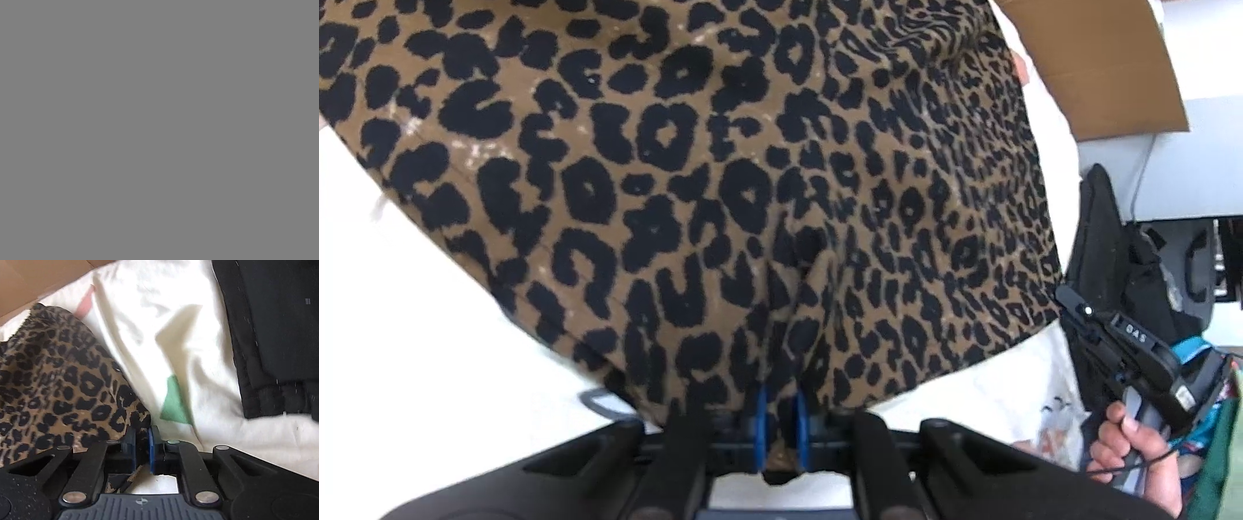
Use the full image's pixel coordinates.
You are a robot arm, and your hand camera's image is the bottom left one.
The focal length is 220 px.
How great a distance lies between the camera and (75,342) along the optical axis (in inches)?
10.15

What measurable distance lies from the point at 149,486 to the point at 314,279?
207mm

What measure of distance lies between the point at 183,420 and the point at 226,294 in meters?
0.122

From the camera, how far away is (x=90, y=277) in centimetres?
33.5

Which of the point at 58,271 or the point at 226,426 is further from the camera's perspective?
the point at 58,271

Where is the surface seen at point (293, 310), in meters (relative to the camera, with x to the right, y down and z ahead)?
(0.101, -0.057, 0.140)

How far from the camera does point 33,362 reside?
295 millimetres

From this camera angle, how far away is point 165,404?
0.179 meters

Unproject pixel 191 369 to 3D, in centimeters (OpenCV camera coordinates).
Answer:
(2.7, -1.6, 18.6)

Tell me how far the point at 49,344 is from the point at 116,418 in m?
0.184

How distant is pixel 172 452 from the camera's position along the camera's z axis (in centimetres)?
9.9

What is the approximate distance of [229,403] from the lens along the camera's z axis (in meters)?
0.166

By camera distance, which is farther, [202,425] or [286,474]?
[202,425]

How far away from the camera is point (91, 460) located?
78 millimetres

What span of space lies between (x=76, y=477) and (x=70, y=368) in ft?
0.653

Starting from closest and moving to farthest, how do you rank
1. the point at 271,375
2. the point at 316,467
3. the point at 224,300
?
1. the point at 316,467
2. the point at 271,375
3. the point at 224,300

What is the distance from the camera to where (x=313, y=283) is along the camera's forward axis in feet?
0.438
